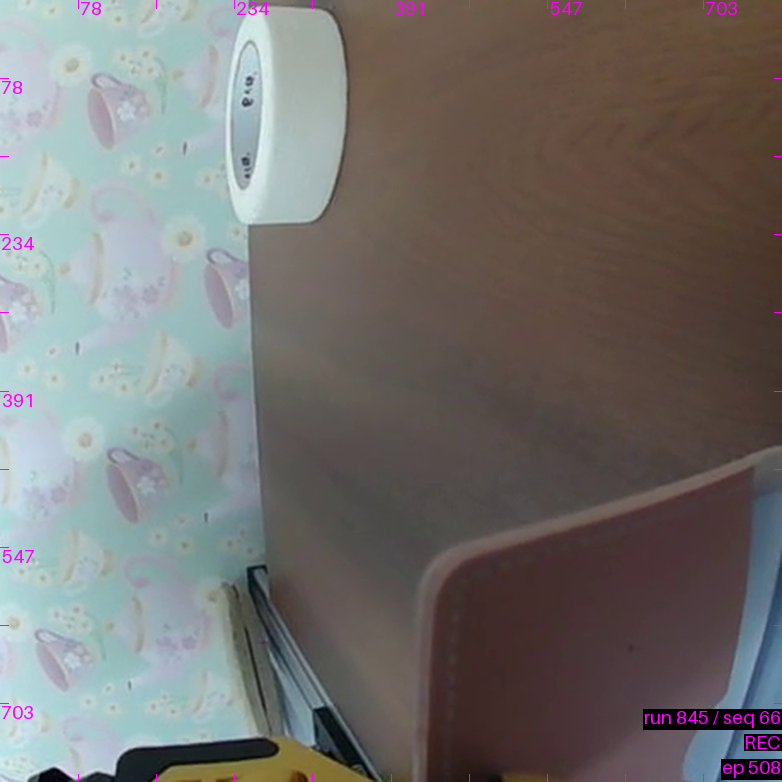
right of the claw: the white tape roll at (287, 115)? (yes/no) no
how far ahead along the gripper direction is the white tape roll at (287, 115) 26.1 centimetres
